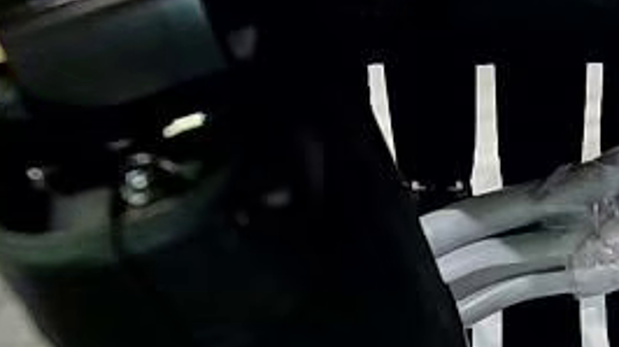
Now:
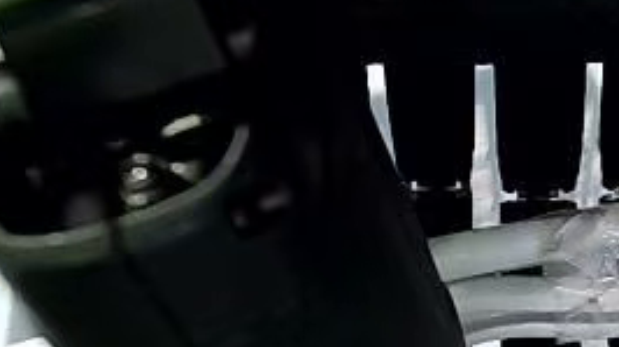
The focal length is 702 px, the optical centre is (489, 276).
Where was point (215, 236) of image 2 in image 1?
on the gripper
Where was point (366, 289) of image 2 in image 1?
on the gripper
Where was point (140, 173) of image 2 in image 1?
on the gripper
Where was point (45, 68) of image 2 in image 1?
on the gripper
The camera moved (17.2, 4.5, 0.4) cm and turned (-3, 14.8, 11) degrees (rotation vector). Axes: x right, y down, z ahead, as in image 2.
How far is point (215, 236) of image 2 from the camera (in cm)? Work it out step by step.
Match in image 1: it moves with the camera, so can't triangulate
Depth ≈ 5.2 cm
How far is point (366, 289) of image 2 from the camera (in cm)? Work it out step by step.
Match in image 1: it moves with the camera, so can't triangulate
Depth ≈ 6.1 cm
